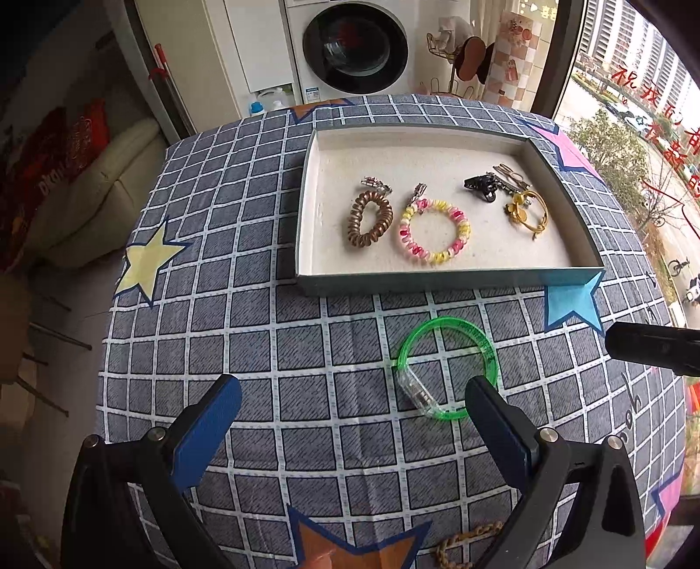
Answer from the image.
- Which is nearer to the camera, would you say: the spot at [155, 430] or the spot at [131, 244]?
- The spot at [155, 430].
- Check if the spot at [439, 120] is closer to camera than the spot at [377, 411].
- No.
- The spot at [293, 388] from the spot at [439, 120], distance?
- ~41.1 cm.
